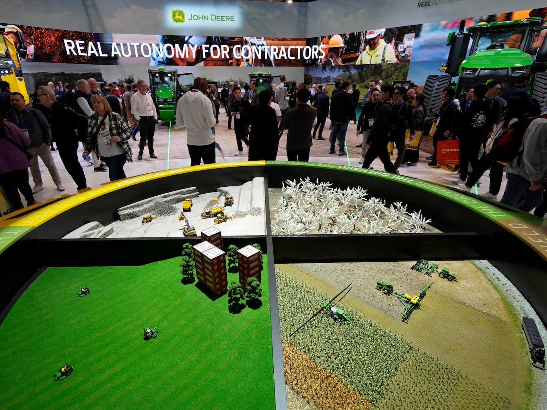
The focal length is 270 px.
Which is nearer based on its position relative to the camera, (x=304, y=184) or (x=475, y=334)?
(x=475, y=334)

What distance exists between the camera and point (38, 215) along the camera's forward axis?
2.29 metres

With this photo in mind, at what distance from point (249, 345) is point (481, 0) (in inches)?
467

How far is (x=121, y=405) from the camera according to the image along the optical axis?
119 centimetres

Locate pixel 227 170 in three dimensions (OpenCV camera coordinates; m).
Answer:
(-0.67, -0.51, 3.97)

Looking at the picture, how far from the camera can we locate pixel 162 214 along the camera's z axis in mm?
3393

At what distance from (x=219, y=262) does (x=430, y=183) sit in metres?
2.82

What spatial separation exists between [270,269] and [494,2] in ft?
36.9

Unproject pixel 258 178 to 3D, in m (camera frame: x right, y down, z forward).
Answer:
(-0.23, -0.40, 4.03)

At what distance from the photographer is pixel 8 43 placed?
7539 mm

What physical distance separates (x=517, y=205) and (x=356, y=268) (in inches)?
90.2

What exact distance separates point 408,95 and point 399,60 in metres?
6.69

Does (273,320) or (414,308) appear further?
(414,308)

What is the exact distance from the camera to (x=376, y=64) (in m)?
12.6

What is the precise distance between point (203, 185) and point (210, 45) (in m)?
12.8

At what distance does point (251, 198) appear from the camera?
11.7ft

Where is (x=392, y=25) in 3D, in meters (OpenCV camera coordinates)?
(4.70, -7.08, 10.76)

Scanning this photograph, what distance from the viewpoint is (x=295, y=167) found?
3.98 m

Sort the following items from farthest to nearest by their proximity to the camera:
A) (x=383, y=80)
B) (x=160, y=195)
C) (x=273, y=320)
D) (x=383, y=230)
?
(x=383, y=80) → (x=160, y=195) → (x=383, y=230) → (x=273, y=320)

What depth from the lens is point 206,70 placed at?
14449mm

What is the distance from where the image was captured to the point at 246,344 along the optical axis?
4.86 ft

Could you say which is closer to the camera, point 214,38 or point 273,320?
point 273,320

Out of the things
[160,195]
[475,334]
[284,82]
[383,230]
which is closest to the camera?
[475,334]
